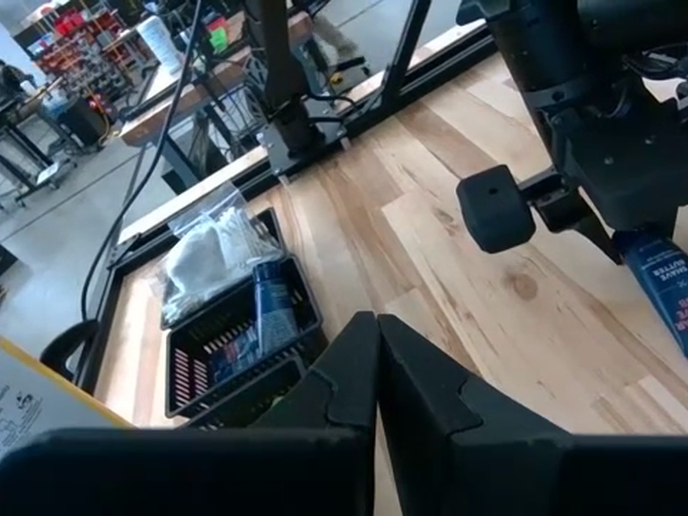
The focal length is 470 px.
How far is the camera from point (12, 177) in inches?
190.30

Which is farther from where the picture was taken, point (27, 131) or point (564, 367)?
point (27, 131)

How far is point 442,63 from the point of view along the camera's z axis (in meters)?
0.718

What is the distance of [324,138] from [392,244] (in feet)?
0.918

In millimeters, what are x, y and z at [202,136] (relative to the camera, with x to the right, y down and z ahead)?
(-676, -578, 2202)

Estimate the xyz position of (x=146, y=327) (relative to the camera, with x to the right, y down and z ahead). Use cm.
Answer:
(-25.8, 9.1, 59.8)

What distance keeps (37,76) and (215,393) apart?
5.656 m

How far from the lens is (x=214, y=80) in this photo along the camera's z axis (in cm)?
158.8

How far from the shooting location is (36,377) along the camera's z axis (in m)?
0.317

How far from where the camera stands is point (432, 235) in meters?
0.468

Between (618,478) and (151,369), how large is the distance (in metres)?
0.563

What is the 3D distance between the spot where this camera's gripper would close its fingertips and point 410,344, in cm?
2.5

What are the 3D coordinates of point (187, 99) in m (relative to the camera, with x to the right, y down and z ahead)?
(-0.542, -0.546, 1.587)

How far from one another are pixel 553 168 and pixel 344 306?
0.734ft

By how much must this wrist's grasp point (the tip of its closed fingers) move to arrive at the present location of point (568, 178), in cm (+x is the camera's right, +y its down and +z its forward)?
(13.2, -6.9, 18.1)

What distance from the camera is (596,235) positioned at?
326mm

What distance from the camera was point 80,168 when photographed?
5.104 meters

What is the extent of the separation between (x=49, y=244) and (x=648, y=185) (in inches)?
178.08

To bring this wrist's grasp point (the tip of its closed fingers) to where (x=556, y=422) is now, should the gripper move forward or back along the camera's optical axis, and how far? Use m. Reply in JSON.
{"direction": "forward", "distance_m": 0.181}

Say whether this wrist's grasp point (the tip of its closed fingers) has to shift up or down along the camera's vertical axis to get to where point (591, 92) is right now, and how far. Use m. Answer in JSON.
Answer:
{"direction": "up", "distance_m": 0.114}

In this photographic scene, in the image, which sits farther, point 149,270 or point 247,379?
point 149,270

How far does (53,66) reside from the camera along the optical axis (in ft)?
15.466

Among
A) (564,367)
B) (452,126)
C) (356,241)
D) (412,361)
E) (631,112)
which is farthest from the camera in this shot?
(452,126)

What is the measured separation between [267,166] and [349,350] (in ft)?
2.311

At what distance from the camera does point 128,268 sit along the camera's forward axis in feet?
2.424

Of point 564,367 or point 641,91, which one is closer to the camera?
point 641,91

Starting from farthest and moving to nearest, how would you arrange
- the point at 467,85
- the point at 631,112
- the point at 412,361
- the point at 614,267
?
the point at 467,85 → the point at 614,267 → the point at 631,112 → the point at 412,361
